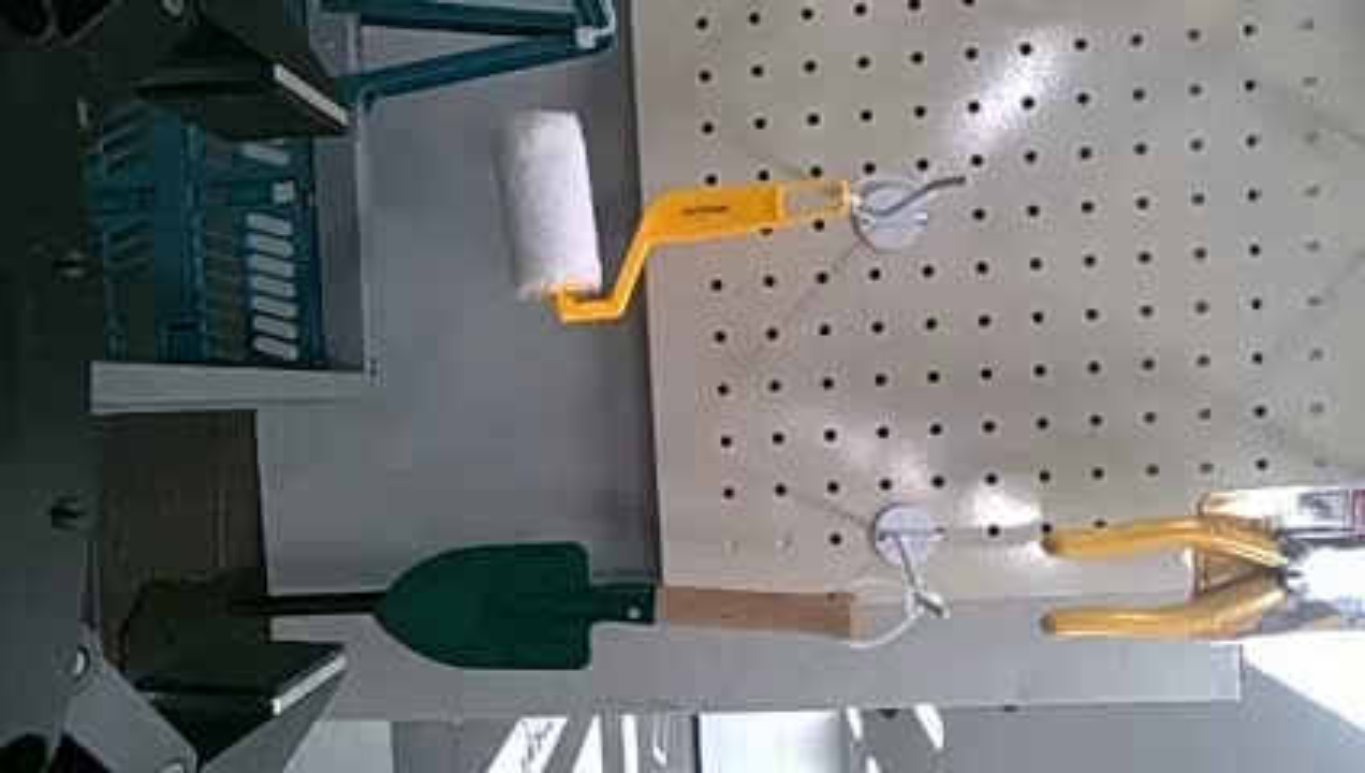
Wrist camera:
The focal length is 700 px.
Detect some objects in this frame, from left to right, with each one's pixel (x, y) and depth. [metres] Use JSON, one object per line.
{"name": "teal plastic basket", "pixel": [207, 249], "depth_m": 0.310}
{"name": "yellow paint roller", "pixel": [542, 159], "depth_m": 0.300}
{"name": "white hook", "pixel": [886, 210], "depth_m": 0.378}
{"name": "white hook", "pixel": [906, 539], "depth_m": 0.385}
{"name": "beige pegboard", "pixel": [1144, 294], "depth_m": 0.375}
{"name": "yellow handled pliers", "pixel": [1231, 610], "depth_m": 0.303}

